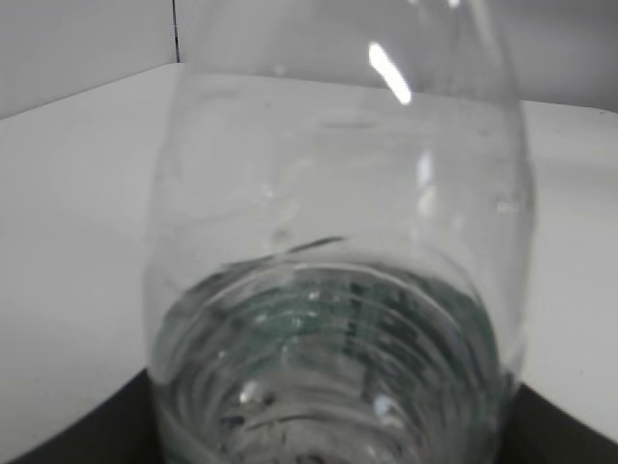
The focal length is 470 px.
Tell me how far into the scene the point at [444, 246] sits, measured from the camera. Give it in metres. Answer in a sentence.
The z-distance from the camera to the point at [444, 246] is 0.285 metres.
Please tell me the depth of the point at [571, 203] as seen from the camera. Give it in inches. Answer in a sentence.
Measured from the camera, the point at [571, 203] is 13.2 inches away.
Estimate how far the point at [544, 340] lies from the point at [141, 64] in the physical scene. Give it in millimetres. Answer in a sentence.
The distance separating the point at [141, 64] and the point at [544, 340] is roughly 532 millimetres.
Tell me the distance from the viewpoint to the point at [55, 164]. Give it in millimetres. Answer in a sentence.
In camera coordinates, the point at [55, 164] has a depth of 349 millimetres.
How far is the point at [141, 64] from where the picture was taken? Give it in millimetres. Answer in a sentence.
In camera coordinates, the point at [141, 64] has a depth of 577 millimetres.
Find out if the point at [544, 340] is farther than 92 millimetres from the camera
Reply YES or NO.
YES
